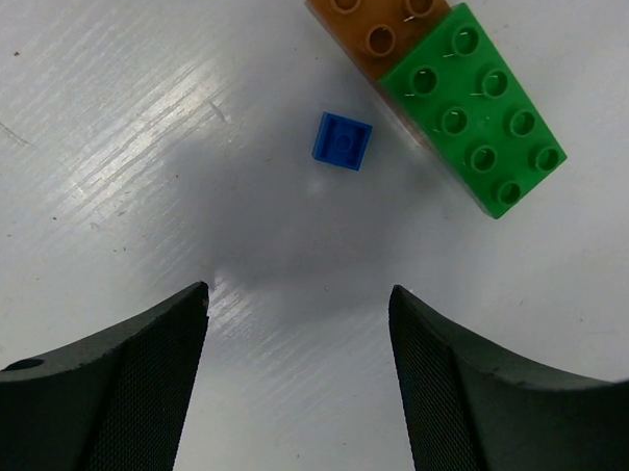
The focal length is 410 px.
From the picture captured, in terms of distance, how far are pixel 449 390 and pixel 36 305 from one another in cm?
14.8

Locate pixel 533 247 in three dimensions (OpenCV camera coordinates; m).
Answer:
(0.091, 0.005, 0.168)

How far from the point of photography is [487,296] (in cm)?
17.4

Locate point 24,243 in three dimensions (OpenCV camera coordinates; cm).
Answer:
(-10.2, 0.3, 14.2)

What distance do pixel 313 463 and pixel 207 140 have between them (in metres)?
0.158

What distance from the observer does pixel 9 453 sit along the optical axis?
0.057 metres

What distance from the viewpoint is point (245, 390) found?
17.5 centimetres

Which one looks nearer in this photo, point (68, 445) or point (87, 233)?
point (68, 445)

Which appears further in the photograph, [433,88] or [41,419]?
[433,88]

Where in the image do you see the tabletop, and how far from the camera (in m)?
(106,147), 0.135 m

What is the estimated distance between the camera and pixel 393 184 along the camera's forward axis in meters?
0.151

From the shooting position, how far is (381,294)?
0.547 ft

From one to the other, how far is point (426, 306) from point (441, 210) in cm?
5.0

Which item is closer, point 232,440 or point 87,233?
point 87,233

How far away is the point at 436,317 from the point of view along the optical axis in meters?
0.110

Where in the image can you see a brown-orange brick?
[372,27]

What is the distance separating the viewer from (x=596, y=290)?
0.591ft

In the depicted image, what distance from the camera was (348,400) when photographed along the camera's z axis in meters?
0.184

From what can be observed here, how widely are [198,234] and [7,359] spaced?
3.61 inches
